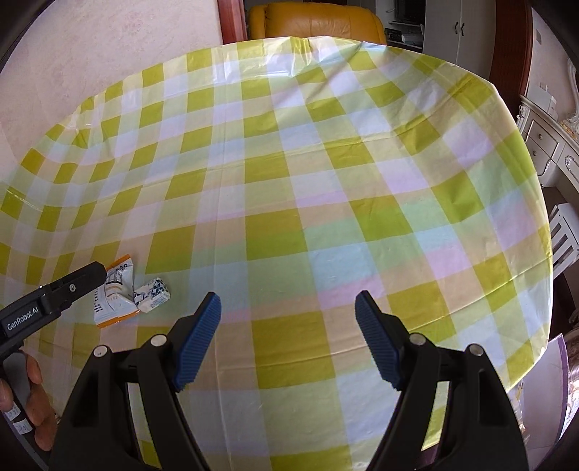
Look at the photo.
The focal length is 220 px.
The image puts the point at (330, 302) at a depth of 17.2 centimeters.
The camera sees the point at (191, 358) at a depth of 7.2 centimeters.
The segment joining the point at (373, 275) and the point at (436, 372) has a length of 13.4 centimeters.
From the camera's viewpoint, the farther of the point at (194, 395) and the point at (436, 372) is the point at (194, 395).
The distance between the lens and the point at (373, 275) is 18.2 centimeters.
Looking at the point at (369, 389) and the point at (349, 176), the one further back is the point at (349, 176).
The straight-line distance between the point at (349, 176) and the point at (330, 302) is 15.7 centimeters.
